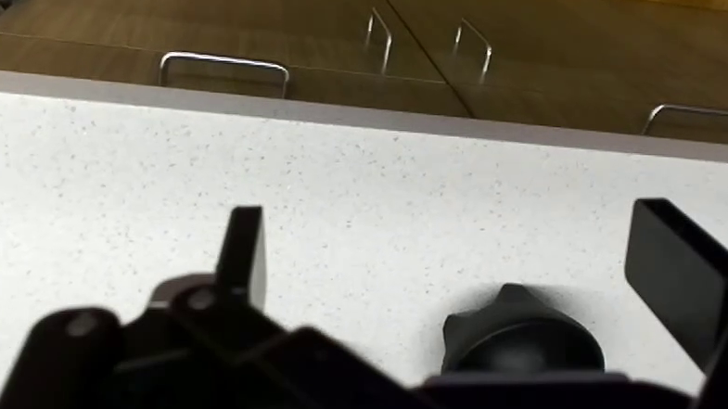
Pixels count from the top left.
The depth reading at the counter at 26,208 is 44.6 cm.
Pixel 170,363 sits 10.6 cm from the camera.
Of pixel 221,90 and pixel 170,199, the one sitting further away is pixel 221,90.
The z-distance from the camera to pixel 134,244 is 47.4 cm.
